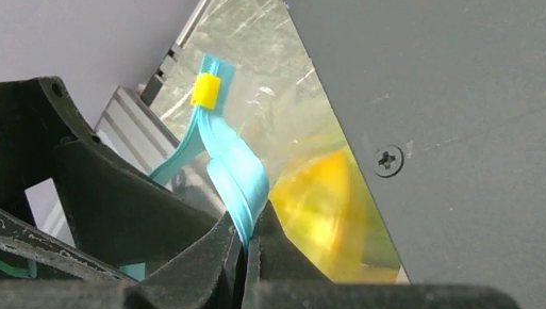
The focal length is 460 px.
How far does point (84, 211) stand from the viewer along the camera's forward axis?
22.1 cm

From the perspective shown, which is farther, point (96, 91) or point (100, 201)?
point (96, 91)

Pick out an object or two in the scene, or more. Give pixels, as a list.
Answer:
- yellow slider [205, 90]

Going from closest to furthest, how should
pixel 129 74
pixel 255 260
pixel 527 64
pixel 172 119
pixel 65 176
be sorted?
pixel 527 64 → pixel 255 260 → pixel 65 176 → pixel 172 119 → pixel 129 74

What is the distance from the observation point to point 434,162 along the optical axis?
2.86 inches

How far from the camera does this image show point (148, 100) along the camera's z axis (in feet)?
1.974

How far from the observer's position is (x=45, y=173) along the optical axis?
0.725 ft

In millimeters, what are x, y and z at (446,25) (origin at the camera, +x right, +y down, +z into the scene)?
(29, -22, 78)

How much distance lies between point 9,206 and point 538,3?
212 millimetres

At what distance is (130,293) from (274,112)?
0.431 metres

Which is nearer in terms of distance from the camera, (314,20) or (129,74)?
(314,20)

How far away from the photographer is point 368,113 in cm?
8.4

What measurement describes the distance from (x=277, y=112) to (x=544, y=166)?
1.320ft

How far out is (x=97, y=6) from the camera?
535 mm

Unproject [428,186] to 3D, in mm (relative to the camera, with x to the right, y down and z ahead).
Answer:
(24, 5, 72)

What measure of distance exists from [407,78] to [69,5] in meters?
0.527

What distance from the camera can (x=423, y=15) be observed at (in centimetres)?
8.2

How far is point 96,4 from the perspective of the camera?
1.749 ft
